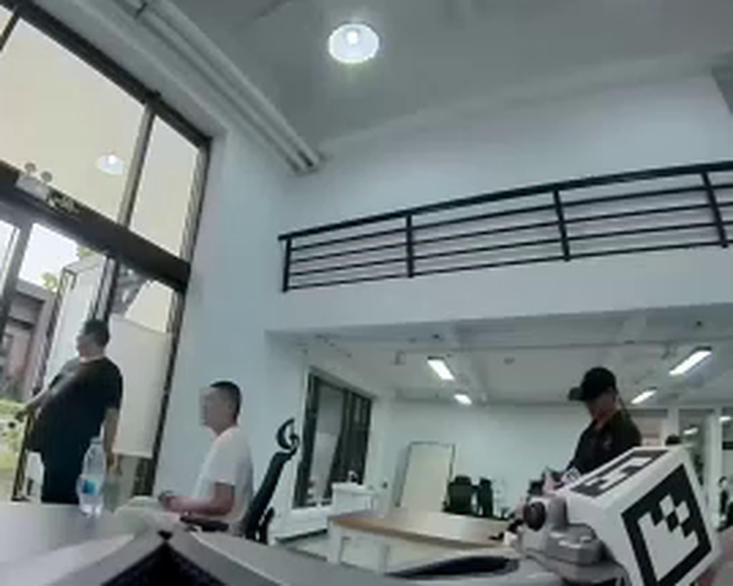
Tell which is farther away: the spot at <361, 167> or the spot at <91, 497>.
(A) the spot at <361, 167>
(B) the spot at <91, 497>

A

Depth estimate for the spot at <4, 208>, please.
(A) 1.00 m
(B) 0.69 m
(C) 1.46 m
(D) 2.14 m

D

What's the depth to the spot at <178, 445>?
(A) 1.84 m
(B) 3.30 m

B

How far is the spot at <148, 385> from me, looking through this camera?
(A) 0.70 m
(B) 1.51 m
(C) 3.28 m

C

